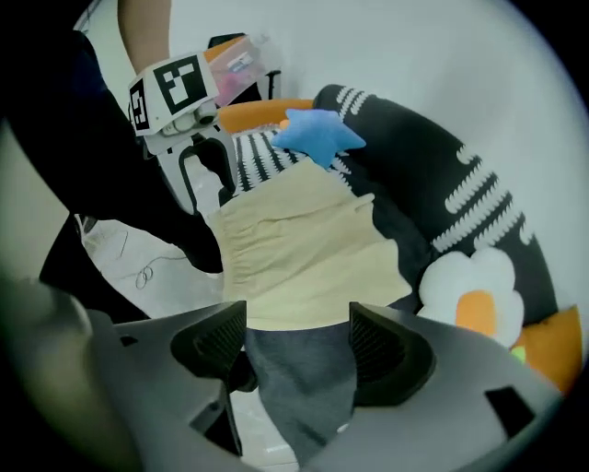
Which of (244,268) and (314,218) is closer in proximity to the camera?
(244,268)

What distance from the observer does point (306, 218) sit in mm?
331

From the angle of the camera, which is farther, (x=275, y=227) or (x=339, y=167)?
(x=339, y=167)

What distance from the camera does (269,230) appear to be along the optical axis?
0.309m

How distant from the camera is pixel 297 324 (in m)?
0.223

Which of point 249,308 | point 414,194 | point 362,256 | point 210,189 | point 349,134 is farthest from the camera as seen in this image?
point 210,189

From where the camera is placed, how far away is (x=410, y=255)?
300 mm

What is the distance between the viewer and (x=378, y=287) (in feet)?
0.835

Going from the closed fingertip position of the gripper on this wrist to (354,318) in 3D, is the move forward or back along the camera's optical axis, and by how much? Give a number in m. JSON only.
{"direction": "back", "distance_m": 0.030}

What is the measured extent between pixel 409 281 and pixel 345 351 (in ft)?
0.697

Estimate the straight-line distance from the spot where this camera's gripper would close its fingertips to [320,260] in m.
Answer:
0.179

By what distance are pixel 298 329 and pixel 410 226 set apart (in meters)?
0.422

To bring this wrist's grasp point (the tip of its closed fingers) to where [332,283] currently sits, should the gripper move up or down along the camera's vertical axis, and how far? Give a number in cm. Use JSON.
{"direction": "down", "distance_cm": 4.0}

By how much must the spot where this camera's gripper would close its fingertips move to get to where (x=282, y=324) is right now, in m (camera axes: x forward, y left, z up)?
(0.117, 0.017, -0.105)

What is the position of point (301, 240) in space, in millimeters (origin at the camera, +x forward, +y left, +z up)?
(302, -13, -10)

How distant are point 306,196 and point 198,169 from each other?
1.322 m

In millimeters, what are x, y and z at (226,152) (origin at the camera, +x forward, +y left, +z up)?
(171, 99, 120)

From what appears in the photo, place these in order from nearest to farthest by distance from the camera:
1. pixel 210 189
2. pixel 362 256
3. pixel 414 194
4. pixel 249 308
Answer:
pixel 249 308, pixel 362 256, pixel 414 194, pixel 210 189

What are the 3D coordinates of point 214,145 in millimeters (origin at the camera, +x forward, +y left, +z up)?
(155, 110, 124)

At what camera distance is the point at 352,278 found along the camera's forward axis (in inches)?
10.34

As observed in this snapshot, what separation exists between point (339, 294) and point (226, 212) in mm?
326

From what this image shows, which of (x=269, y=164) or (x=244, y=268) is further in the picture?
(x=269, y=164)

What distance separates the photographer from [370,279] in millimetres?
263

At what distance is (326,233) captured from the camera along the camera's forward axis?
1.019 ft

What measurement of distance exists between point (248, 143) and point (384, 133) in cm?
57.1

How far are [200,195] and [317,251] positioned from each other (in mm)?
1036

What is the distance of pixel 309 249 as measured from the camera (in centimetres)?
29.0
